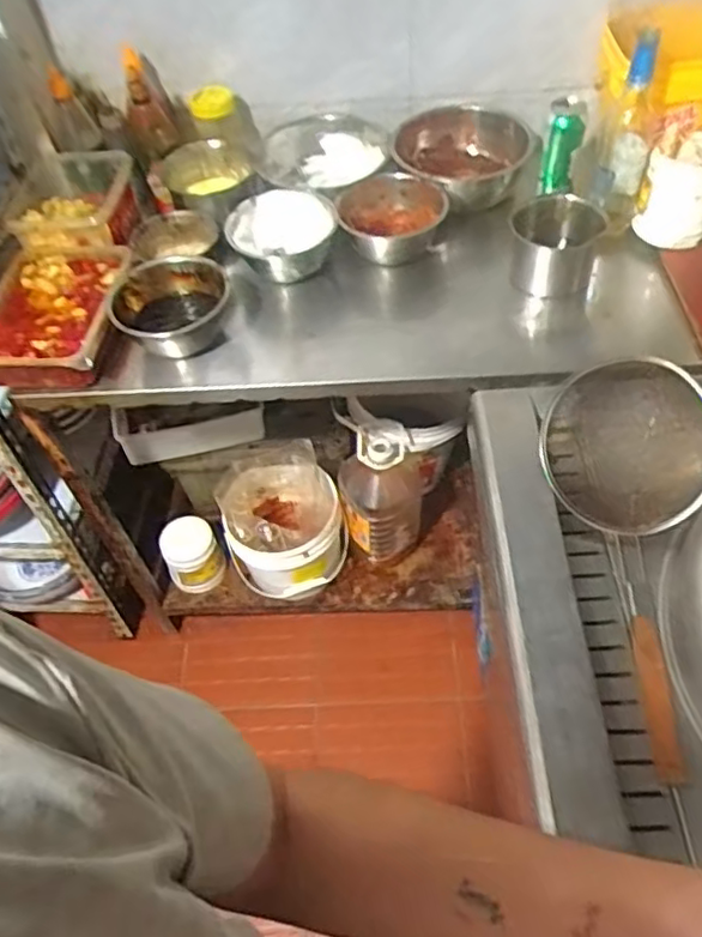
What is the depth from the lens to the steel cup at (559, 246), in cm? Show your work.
Edges: (559, 193), (559, 299)
Physical size across the view ≈ 15.6 cm
Apparent size = 299 - 193 = 106 px
Focal length ≈ 720 px
Distance = focal length × physical size / apparent size = 720 × 15.6 / 106 = 106.0 cm
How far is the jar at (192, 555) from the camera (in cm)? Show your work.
Edges: (176, 517), (207, 592)
Physical size across the view ≈ 17.9 cm
Apparent size = √((207 - 176)² + (592 - 517)²) = 81 px
Distance = focal length × physical size / apparent size = 720 × 17.9 / 81 = 159.1 cm
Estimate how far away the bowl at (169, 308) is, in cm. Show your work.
Edges: (107, 308), (228, 308)
Physical size across the view ≈ 18.3 cm
Apparent size = 228 - 107 = 121 px
Distance = focal length × physical size / apparent size = 720 × 18.3 / 121 = 108.9 cm
